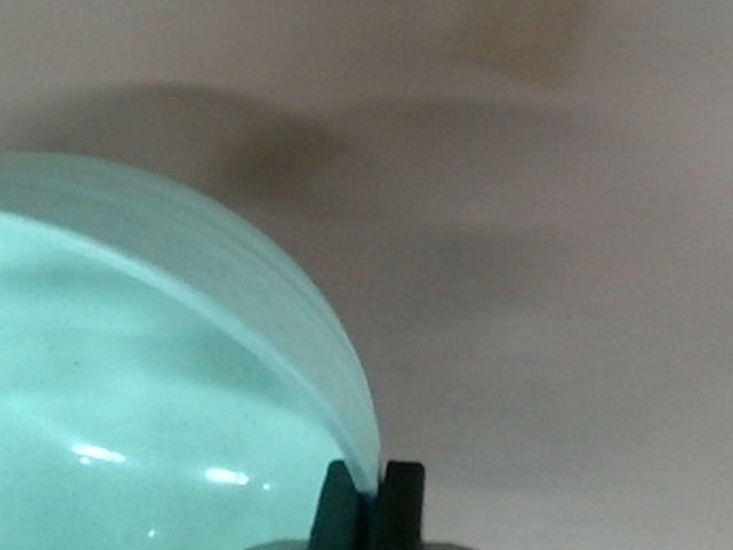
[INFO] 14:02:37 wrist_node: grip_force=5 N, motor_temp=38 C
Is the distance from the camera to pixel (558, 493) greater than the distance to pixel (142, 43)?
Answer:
Yes
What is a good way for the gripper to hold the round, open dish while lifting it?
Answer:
Pinch the rim and keep it level.
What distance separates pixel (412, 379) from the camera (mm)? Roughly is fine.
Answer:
254
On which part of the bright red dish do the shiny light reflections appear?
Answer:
The dish is pale green rather than red, and the reflections are on its inside surface.
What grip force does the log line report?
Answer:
5 N
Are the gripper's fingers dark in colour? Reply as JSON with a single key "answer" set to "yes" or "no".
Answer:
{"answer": "yes"}
